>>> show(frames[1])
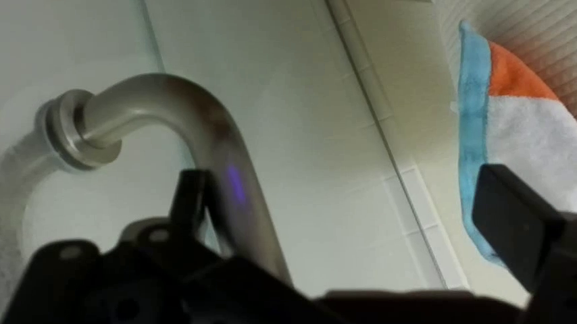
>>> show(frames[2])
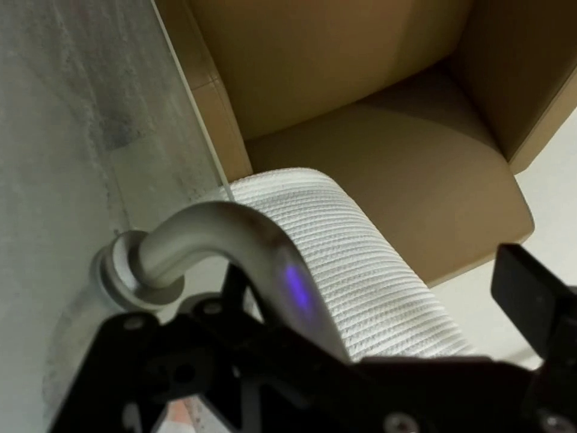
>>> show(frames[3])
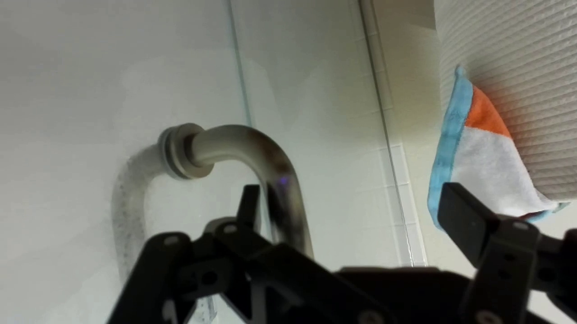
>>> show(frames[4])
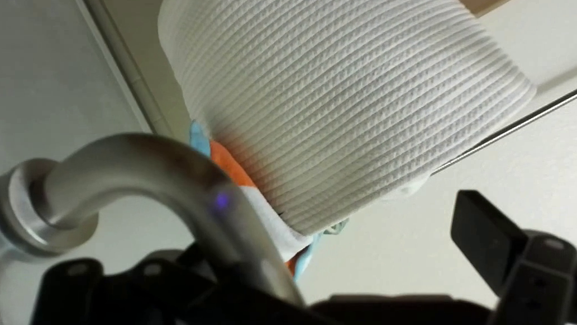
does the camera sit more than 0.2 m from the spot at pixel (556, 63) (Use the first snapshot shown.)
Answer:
yes
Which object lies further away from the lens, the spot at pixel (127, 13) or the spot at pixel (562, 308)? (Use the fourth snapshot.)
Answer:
The spot at pixel (127, 13) is the more distant one.
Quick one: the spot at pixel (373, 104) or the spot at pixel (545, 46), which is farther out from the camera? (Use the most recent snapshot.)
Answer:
I think the spot at pixel (545, 46).
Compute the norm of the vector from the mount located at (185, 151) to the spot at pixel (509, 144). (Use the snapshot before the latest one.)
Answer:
0.350 m or so.
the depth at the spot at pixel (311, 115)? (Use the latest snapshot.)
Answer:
Maybe 0.423 m.
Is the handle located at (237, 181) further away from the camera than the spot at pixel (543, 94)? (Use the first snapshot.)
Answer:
no
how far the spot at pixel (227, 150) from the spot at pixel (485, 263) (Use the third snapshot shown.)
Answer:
Around 0.124 m, point to point.
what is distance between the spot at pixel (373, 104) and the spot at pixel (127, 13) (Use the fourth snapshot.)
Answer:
Around 0.829 m, point to point.
